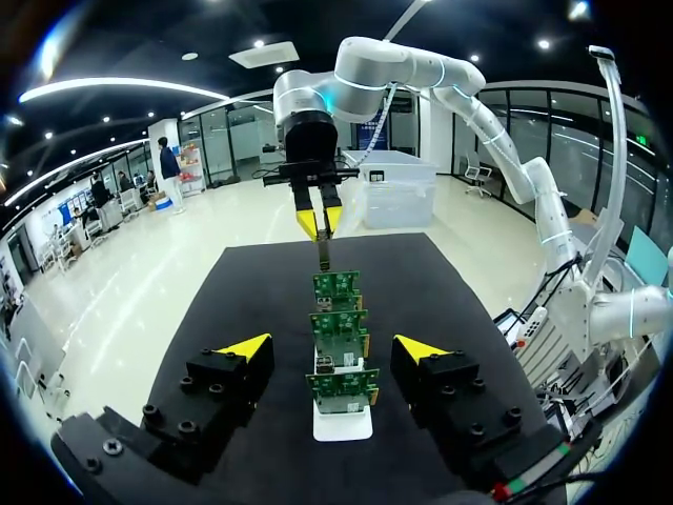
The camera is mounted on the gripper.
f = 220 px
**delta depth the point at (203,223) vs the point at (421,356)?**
307 centimetres

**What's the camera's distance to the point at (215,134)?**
459 centimetres

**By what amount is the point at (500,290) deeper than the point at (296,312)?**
110 centimetres

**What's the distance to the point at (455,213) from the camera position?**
307 centimetres

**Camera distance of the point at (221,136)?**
466 centimetres

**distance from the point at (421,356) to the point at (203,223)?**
386 centimetres

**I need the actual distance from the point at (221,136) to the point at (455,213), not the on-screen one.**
576 centimetres

